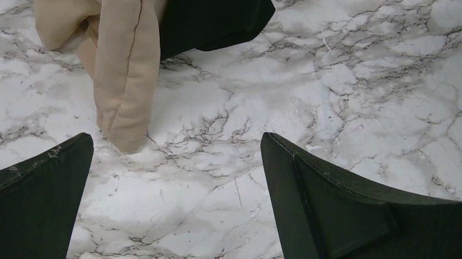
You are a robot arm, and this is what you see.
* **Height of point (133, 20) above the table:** 17.0 cm.
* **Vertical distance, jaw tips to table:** 17.9 cm.
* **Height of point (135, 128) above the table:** 5.2 cm.
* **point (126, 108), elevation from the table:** 7.7 cm.
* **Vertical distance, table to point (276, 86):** 0.0 cm.
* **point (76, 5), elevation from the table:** 6.1 cm.
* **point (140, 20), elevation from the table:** 16.9 cm.
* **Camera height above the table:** 32.8 cm.
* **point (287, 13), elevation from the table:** 0.0 cm.
